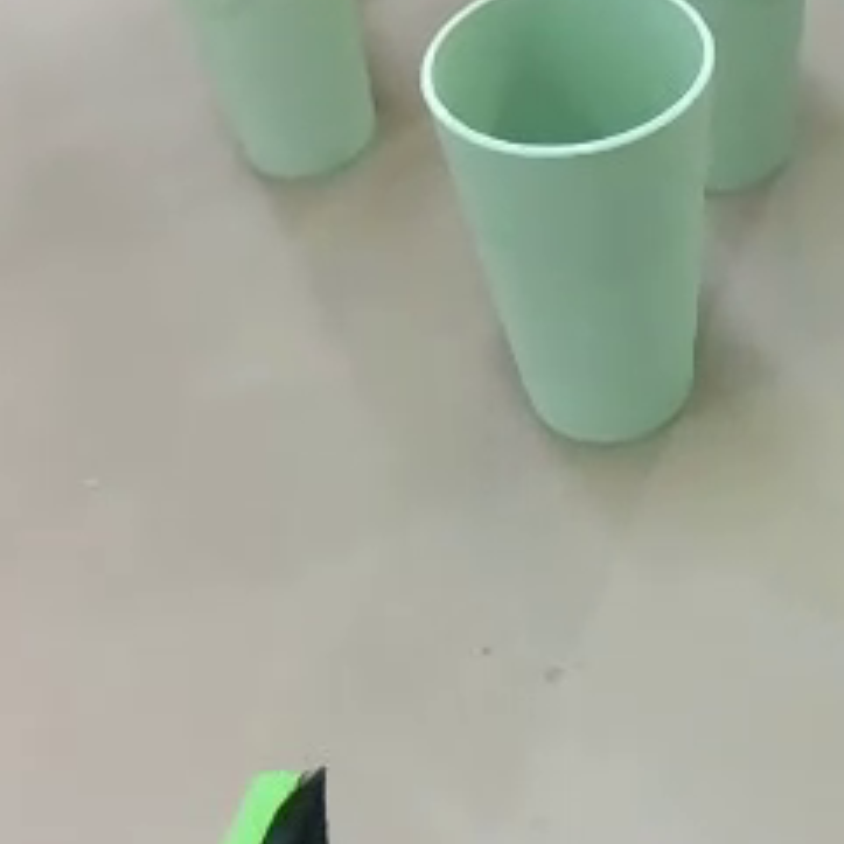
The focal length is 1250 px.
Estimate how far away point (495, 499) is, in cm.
47.1
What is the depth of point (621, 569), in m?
0.449
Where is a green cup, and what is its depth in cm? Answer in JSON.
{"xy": [569, 82], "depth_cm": 41.9}
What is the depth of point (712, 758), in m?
0.404
